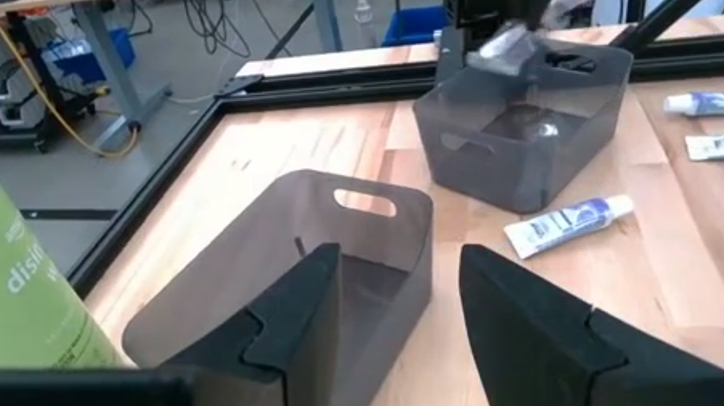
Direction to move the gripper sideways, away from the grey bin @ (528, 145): left.
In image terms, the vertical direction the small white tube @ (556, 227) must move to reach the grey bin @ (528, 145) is up.
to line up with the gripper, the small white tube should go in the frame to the left.
